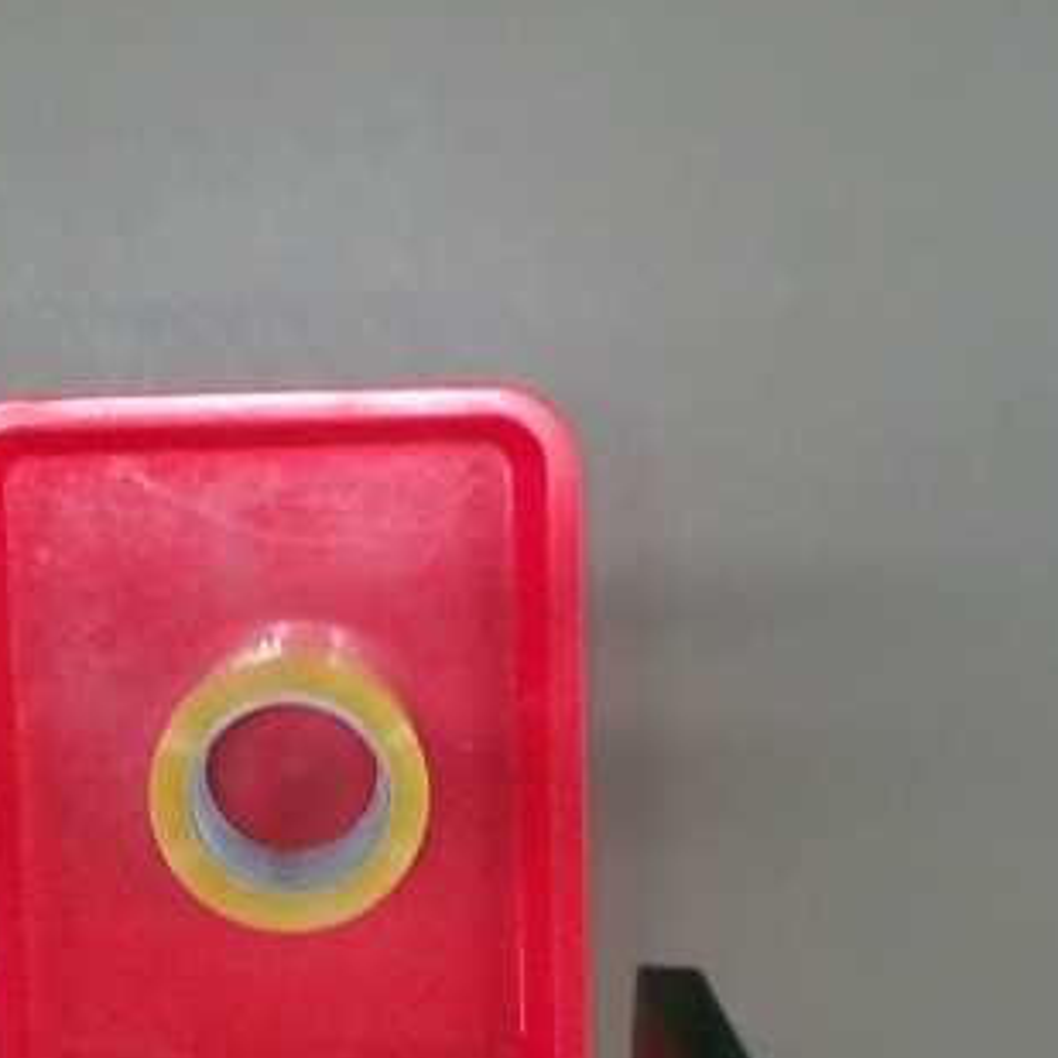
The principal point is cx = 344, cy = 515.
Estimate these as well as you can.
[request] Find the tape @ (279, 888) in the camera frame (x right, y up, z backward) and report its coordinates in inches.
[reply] [-1.0, -5.9, -21.1]
